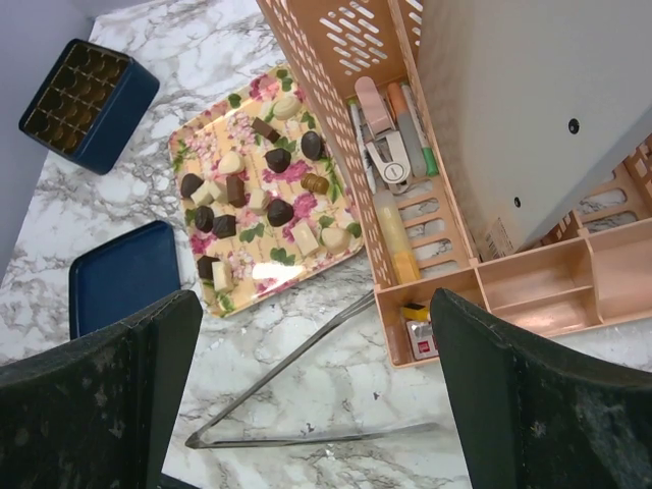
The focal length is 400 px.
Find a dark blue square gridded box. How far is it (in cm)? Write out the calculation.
Position in the image: (96, 94)
Edge pixels: (60, 154), (119, 53)
Size in the image = √((119 - 60)² + (154 - 53)²) = 117 px
True size ≈ 18.0 cm
Depth = focal length · true size / size in the image = 400 · 18.0 / 117 = 61.5 cm
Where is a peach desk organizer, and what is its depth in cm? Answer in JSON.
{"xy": [583, 280], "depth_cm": 31.9}
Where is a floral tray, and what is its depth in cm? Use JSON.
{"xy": [268, 264], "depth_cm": 47.6}
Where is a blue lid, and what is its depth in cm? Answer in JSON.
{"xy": [123, 275], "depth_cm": 55.9}
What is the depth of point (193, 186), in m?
0.530
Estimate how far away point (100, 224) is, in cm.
60.6
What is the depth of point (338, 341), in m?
0.425
